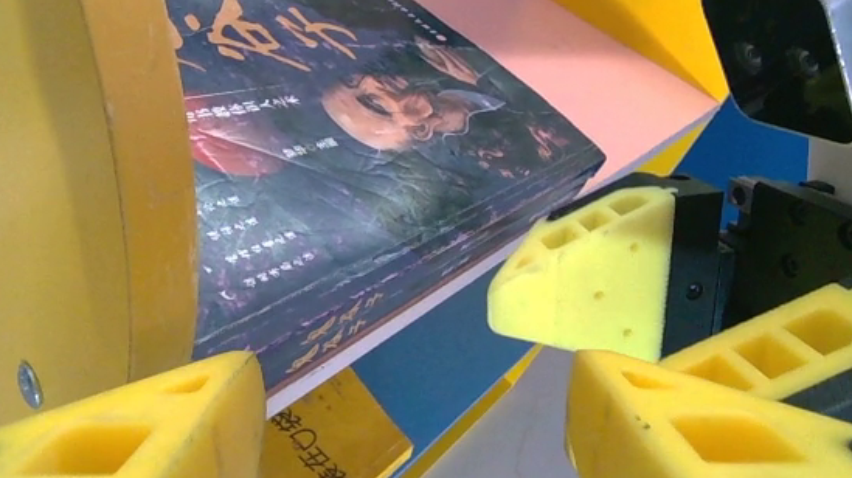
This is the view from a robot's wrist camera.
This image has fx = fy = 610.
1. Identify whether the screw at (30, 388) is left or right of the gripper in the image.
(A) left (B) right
(A)
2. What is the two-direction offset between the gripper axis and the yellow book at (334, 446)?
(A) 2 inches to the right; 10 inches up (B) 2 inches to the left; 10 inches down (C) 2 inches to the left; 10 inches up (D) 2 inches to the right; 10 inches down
(B)
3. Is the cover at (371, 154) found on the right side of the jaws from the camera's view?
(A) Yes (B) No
(B)
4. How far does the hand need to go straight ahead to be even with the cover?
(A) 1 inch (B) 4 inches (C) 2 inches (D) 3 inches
(B)
